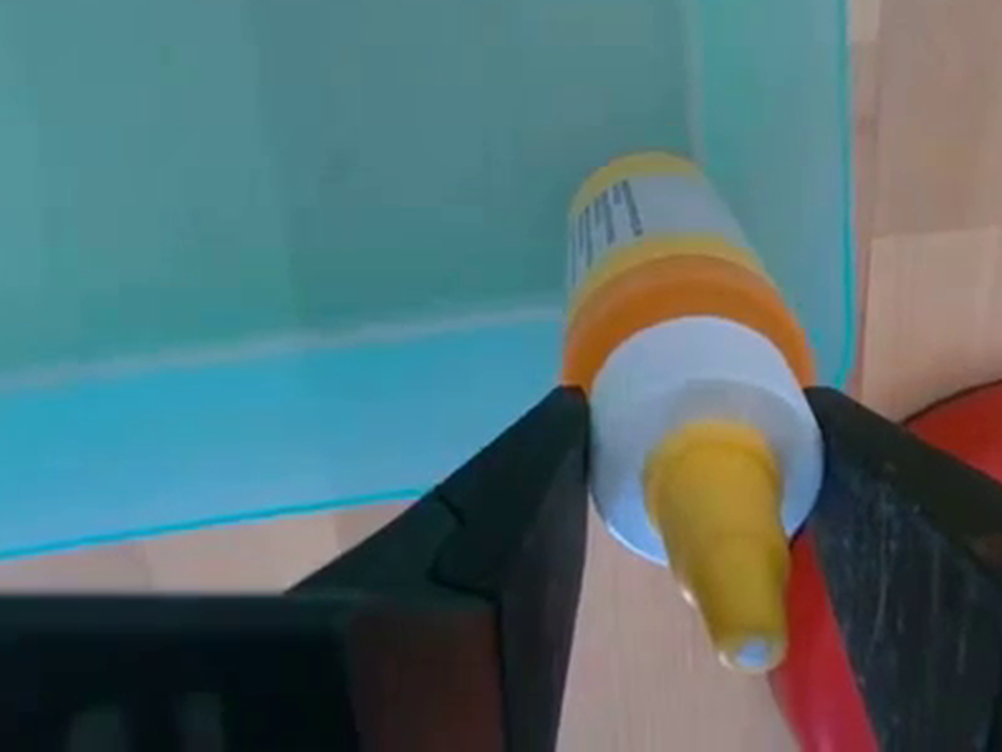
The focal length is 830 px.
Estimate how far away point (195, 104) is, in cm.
17.3
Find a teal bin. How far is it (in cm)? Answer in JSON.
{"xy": [225, 84], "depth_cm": 17.3}
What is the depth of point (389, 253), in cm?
18.9
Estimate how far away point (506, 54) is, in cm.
18.0
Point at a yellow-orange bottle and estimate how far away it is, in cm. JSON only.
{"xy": [685, 336], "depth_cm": 9.9}
